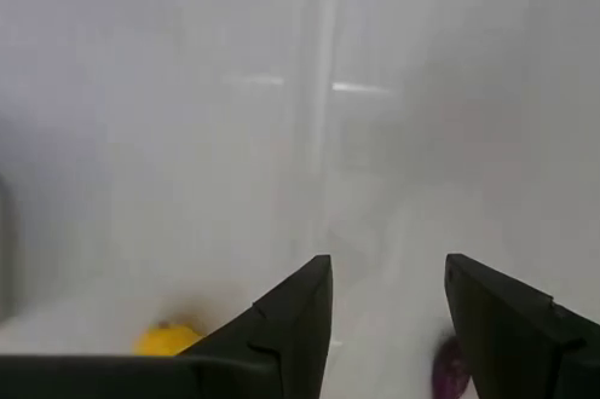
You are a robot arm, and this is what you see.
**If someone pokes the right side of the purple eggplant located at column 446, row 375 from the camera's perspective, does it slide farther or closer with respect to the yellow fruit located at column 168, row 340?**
closer

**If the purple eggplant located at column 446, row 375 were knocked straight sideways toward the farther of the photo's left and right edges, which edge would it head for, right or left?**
left

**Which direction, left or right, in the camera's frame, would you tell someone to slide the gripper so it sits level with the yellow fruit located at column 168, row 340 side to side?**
left

